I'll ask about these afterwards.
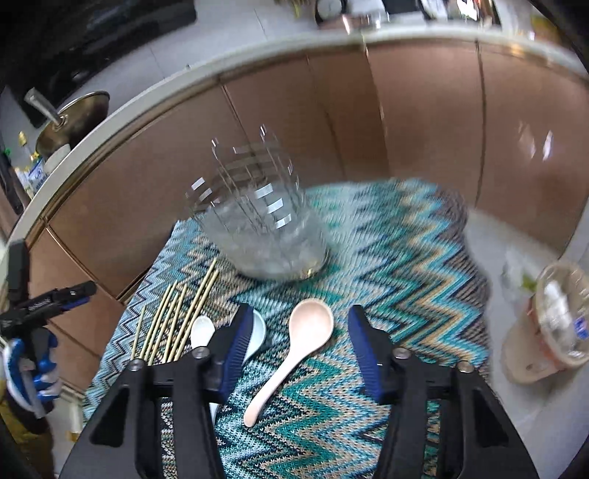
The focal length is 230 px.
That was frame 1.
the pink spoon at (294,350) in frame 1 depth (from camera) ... 21.1 cm
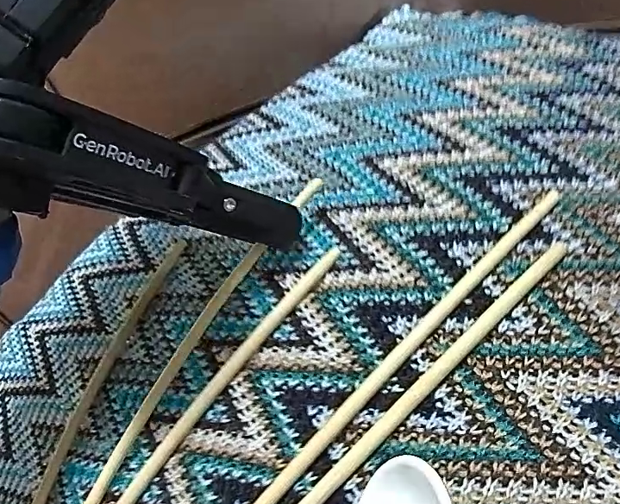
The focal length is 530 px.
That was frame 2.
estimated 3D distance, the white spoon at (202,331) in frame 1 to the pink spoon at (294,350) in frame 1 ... 12.5 cm
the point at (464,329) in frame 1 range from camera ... 16.7 cm
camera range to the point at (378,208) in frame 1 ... 32.1 cm
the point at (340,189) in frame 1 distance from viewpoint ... 38.0 cm
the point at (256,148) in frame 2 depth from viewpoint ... 31.5 cm
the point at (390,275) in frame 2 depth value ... 20.5 cm
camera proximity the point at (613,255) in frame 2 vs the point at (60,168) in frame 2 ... the point at (60,168) in frame 2
